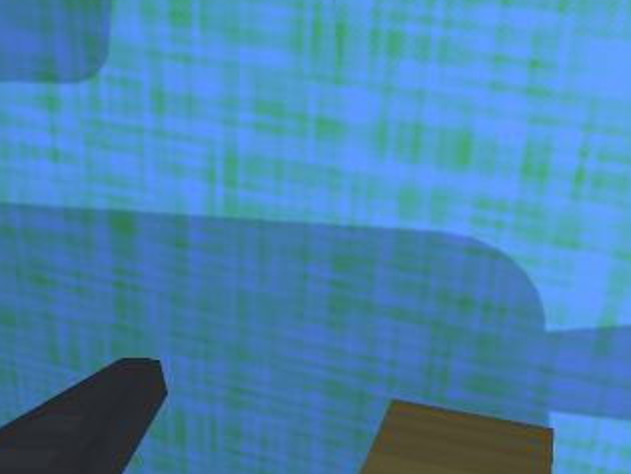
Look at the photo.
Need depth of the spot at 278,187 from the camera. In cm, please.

The camera is 12.7 centimeters from the spot at 278,187.

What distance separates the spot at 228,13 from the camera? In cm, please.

Approximately 11.8 centimeters.

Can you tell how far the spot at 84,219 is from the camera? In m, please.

About 0.147 meters from the camera.

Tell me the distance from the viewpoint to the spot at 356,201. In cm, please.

12.2 centimeters from the camera.

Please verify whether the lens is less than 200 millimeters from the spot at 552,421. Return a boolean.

True

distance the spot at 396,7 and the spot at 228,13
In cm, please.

Around 3.1 centimeters, point to point.

